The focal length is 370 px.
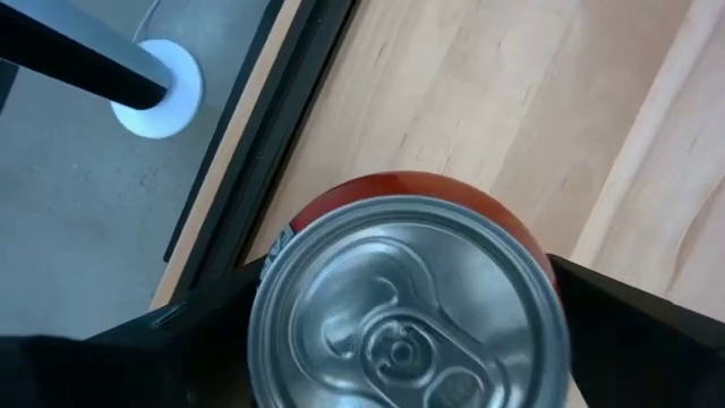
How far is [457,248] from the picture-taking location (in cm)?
6.6

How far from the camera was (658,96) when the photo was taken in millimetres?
170

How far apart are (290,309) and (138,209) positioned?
1.150 m

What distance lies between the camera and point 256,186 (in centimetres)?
17.6

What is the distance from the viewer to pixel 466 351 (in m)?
0.066

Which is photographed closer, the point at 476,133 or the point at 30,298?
the point at 476,133

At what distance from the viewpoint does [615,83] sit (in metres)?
0.172

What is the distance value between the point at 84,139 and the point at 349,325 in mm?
1289

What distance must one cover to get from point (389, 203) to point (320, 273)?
0.060ft

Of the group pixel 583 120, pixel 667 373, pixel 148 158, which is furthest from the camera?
pixel 148 158

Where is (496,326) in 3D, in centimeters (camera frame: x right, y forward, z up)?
(2.4, 6.6, -2.2)

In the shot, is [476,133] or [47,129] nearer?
[476,133]

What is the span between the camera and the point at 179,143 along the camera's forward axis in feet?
3.352

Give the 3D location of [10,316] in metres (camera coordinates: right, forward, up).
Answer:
(-1.056, 1.082, -0.324)

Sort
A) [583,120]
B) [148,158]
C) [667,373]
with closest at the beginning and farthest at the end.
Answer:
[667,373] < [583,120] < [148,158]

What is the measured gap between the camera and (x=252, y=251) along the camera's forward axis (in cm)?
19.0

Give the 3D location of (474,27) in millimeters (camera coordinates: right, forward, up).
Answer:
(53, 178, 88)

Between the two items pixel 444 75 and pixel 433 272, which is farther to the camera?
pixel 444 75

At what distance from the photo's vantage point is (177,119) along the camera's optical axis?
1016 millimetres

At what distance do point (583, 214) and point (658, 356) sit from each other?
125 mm

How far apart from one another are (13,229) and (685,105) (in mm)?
1494

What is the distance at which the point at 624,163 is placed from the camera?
0.562ft

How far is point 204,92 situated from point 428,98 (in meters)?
0.988
